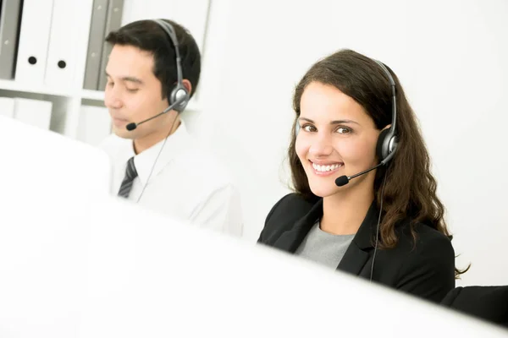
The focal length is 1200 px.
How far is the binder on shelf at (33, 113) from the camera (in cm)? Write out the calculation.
Edge pixels: (14, 111), (51, 115)
Physical span ≈ 8.0 cm
Span in the image = √((51 − 14)² + (115 − 111)²) = 37 px
Distance from the camera = focal length × physical span ÷ span in the image = 1200 × 8.0 ÷ 37 = 259.5 cm
